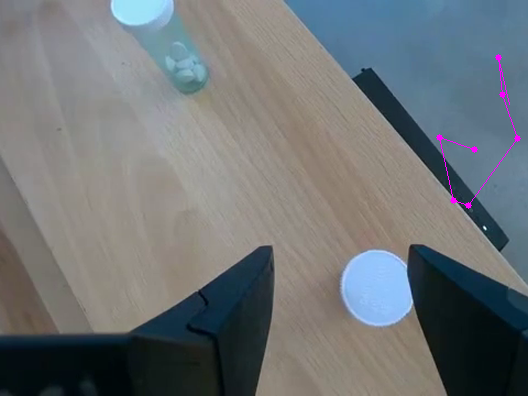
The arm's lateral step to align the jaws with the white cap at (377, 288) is 0.012m right.
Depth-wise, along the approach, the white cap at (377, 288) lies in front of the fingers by 0.010m.
